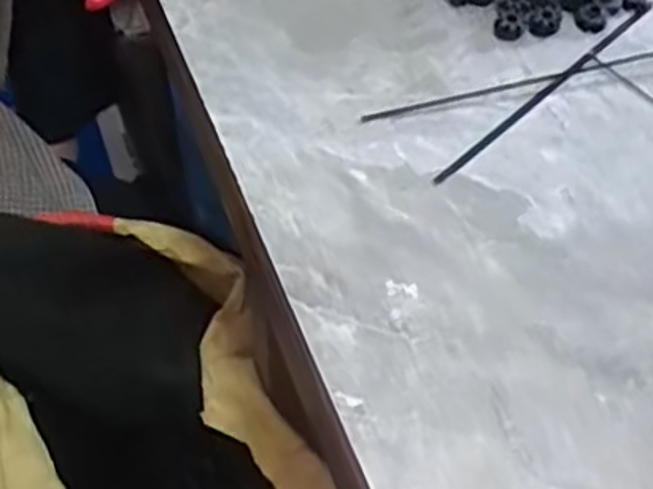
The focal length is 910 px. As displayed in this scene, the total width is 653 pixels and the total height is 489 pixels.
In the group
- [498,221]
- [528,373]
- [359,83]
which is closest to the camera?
[528,373]

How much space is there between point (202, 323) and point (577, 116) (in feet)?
1.07

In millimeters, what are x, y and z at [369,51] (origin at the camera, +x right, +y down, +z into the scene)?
(26, -117, 548)

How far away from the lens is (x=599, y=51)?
0.55 m

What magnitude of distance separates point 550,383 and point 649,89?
217 millimetres

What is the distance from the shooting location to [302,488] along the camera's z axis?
606 mm

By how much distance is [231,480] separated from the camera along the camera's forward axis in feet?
2.31

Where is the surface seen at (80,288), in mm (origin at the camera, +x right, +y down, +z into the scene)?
(-185, 33, 683)

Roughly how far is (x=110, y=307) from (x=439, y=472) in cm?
36.8

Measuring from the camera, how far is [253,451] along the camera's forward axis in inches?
24.43

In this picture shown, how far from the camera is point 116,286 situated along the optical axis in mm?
693

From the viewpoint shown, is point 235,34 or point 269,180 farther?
point 235,34

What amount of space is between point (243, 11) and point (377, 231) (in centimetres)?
19.1

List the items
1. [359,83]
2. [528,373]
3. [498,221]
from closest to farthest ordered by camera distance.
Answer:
[528,373]
[498,221]
[359,83]

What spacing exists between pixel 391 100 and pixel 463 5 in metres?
0.10

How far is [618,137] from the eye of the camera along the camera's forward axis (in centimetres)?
51.9

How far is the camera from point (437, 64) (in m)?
0.55

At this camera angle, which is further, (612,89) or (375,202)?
(612,89)

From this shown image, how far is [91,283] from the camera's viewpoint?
68.7 centimetres

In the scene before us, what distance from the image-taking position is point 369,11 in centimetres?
57.3

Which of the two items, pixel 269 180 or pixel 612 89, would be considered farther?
pixel 612 89

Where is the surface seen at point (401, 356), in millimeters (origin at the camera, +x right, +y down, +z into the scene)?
(34, 51, 424)

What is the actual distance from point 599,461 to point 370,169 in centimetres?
18.9
